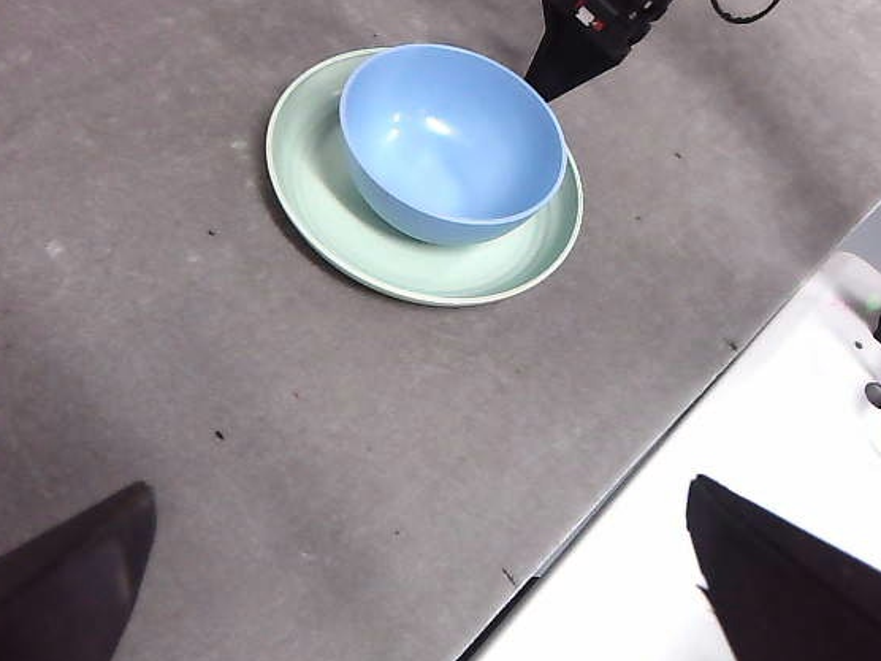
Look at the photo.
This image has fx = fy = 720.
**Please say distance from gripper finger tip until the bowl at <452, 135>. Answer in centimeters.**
38.8

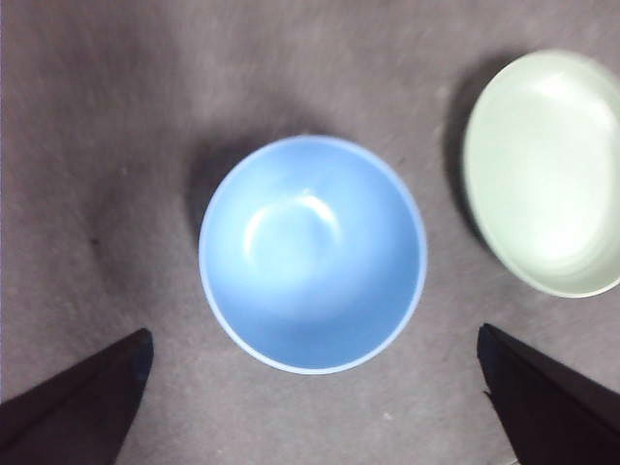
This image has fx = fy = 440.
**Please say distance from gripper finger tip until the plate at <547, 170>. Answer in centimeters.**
32.8

